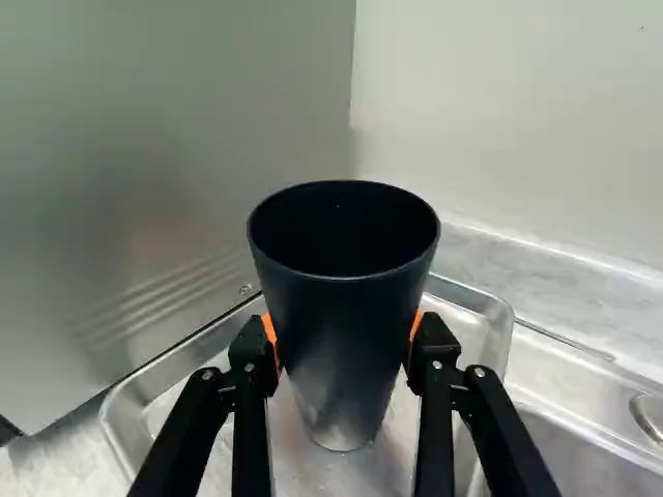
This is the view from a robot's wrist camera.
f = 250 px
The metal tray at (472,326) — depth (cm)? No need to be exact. Close to 28 centimetres.
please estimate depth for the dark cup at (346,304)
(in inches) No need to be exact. 3 inches or so.
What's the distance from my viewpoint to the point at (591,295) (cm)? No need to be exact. 26 centimetres from the camera.
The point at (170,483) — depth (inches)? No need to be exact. About 3 inches.
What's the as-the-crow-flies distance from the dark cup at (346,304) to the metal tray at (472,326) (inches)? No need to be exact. I'd say 10 inches.
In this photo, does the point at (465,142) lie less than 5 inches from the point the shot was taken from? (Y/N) N.
